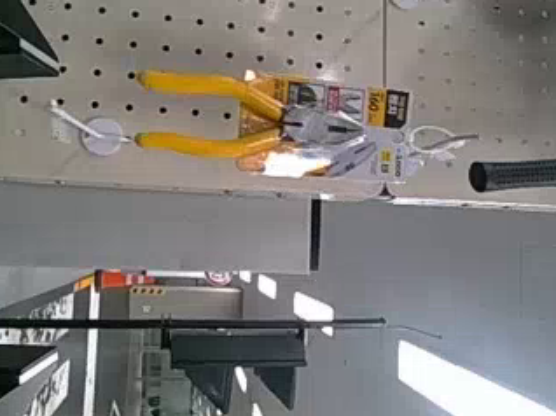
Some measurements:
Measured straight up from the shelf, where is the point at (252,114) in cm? Approx. 8 cm
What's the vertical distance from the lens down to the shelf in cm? Approx. 34 cm
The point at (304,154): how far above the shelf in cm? Approx. 8 cm
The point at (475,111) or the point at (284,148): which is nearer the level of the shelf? The point at (475,111)
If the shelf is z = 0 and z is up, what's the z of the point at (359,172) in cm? Approx. 7 cm
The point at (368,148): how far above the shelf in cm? Approx. 7 cm
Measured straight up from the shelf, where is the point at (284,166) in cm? Approx. 8 cm
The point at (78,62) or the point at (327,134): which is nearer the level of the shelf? The point at (78,62)
